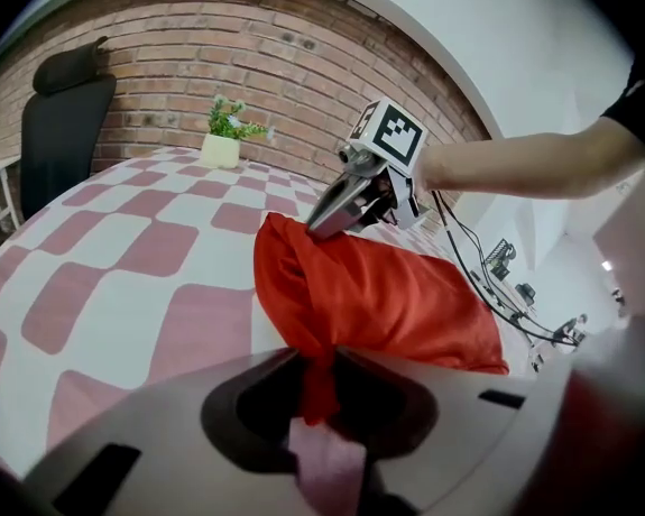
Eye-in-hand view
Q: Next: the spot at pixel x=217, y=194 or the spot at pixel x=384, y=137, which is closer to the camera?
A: The spot at pixel x=384, y=137.
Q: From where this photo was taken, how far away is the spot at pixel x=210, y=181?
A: ~284mm.
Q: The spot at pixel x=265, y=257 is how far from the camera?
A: ~156mm.
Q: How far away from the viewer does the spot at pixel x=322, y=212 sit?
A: ~215mm.
